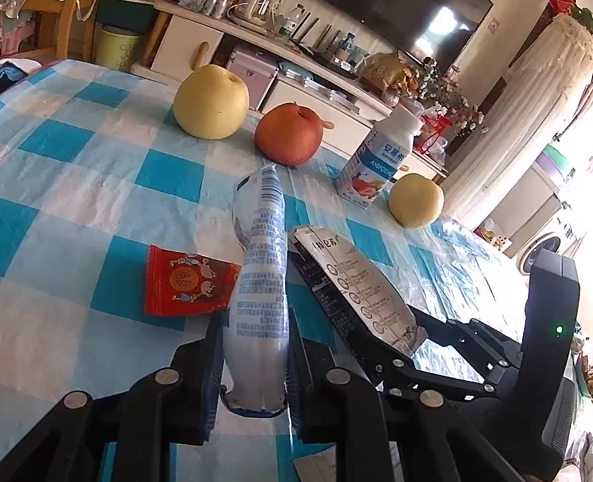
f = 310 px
How far does the camera sit from pixel [474, 290], in inches? Number only.
17.6

How far does the camera sit from pixel [128, 210], in inches? Number only.
7.6

the depth at pixel [469, 300], in inches? Number only.
16.1

What's the range from the camera to pixel [238, 52], in inches? Number only.
43.9

